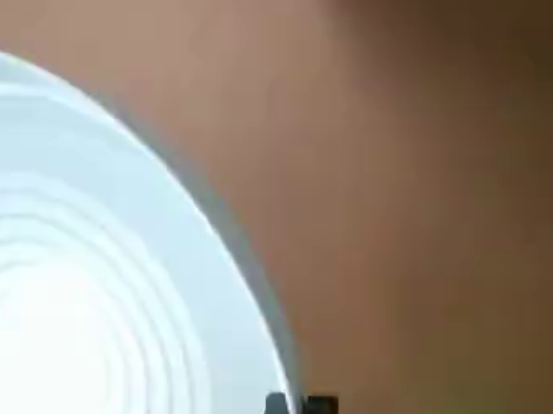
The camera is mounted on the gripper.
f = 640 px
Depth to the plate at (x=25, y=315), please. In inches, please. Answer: The plate at (x=25, y=315) sits about 7.8 in away.
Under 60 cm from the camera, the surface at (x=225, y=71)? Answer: yes
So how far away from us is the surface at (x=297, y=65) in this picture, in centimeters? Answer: 26.2 cm.
